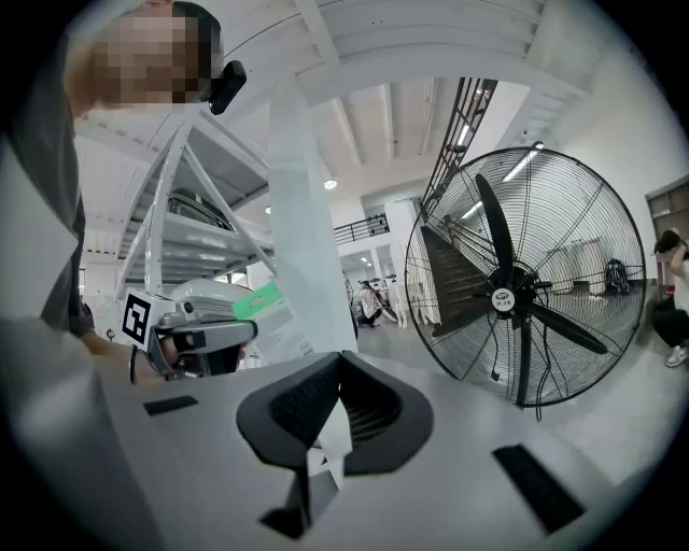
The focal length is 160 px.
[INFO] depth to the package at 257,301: 19 cm
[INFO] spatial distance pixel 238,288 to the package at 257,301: 45 cm
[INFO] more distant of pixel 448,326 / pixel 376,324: pixel 376,324
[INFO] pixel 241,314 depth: 19 cm
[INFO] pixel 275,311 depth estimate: 20 cm
